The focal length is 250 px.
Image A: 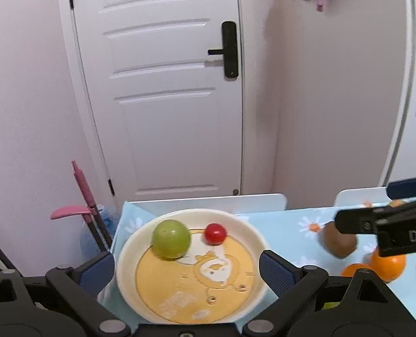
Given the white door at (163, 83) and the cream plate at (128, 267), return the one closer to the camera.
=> the cream plate
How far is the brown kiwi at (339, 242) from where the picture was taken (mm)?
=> 321 millimetres
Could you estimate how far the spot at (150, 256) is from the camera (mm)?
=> 335 millimetres
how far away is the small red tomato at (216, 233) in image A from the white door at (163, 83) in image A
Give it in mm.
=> 956 millimetres
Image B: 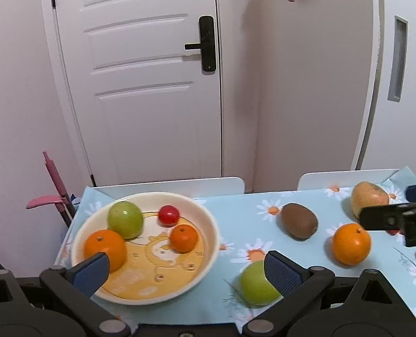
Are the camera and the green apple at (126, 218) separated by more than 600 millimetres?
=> no
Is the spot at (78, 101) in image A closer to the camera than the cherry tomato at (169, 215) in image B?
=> no
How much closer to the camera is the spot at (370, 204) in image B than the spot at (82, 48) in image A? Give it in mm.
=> 656 millimetres
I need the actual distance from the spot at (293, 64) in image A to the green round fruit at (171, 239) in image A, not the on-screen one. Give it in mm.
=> 942 millimetres
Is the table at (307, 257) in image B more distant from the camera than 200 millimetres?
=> yes
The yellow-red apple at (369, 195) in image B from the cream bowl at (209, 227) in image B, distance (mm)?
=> 264 millimetres
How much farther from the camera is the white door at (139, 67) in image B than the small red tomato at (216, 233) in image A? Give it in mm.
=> 749 millimetres
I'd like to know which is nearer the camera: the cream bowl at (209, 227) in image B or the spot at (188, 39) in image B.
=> the cream bowl at (209, 227) in image B
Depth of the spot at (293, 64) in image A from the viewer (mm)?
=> 963 millimetres
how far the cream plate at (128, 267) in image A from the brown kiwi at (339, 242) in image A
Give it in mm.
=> 301 millimetres
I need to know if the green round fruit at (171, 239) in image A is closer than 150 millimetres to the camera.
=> no
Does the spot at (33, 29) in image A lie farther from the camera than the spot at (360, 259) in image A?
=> yes
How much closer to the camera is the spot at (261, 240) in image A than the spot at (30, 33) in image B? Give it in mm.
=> 449 millimetres
